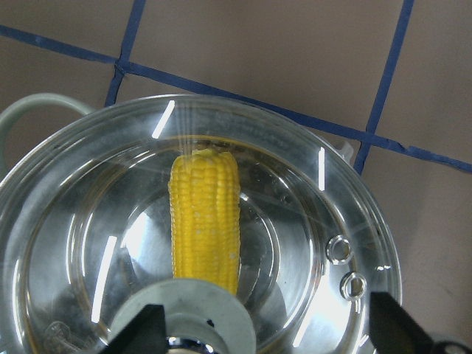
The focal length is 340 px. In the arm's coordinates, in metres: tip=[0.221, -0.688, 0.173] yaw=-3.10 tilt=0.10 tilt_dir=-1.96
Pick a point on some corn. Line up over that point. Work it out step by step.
Corn: at (203, 184)
Where the gripper would land: (245, 243)
Error right in the image ≈ -0.031 m
Error up in the image ≈ 0.052 m
Image right, in the arm's axes = (cos(yaw), sin(yaw)) = (cos(-3.10), sin(-3.10)) = (-0.999, -0.042)
Image up, in the arm's axes = (-sin(yaw), cos(yaw)) = (0.042, -0.999)
Move = error right · image right + error up · image up = -0.031 · (-0.999, -0.042) + 0.052 · (0.042, -0.999) = (0.033, -0.051) m
New position = tip + move = (0.221, -0.688) + (0.033, -0.051) = (0.254, -0.739) m
Distance to move = √(0.033² + (-0.051)²) = 0.061 m
Lined up before the move (within 0.02 m)? 0.061 ≥ 0.02, so no
